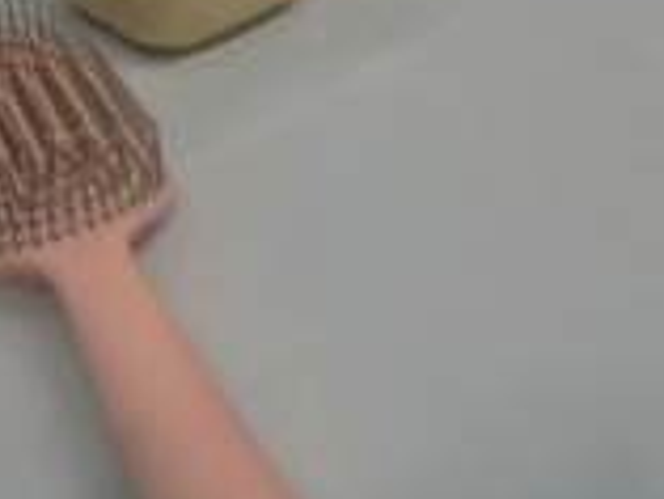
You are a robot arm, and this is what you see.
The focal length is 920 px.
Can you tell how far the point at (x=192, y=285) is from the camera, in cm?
25
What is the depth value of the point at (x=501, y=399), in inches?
9
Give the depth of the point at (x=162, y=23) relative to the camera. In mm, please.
322
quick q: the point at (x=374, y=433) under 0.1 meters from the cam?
No.
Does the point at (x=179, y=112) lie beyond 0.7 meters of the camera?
No.
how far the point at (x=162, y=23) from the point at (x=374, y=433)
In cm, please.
18
